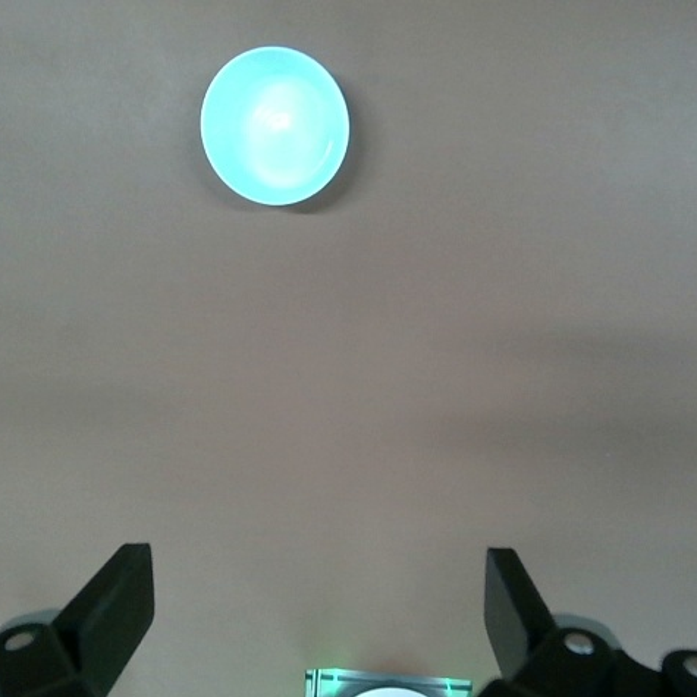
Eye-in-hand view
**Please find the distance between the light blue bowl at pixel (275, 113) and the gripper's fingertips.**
42.7 centimeters

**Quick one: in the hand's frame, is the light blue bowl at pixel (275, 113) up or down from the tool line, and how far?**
22.9 centimeters up

